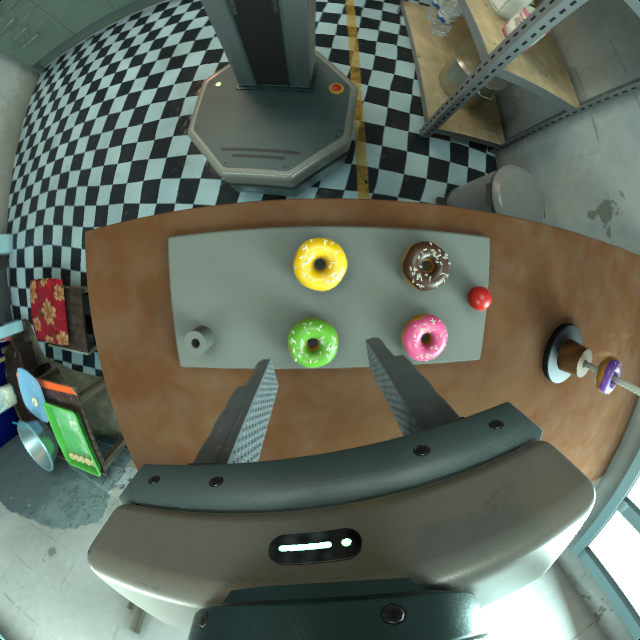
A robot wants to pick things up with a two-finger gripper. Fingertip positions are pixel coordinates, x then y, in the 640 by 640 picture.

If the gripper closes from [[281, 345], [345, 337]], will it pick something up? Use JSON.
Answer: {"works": true}

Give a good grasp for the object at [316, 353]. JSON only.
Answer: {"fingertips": [[278, 339], [347, 339]]}

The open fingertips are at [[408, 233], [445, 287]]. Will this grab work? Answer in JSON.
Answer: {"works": true}

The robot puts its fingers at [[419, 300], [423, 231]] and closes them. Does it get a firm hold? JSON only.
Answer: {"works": true}

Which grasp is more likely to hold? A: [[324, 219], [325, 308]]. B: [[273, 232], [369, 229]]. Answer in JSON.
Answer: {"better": "A", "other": "slips"}

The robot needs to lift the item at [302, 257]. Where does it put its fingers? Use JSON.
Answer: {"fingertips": [[300, 295], [340, 232]]}

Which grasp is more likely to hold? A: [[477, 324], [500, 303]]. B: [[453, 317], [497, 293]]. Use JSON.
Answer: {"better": "B", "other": "misses"}

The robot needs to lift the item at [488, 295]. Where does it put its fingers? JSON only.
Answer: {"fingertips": [[469, 318], [479, 275]]}

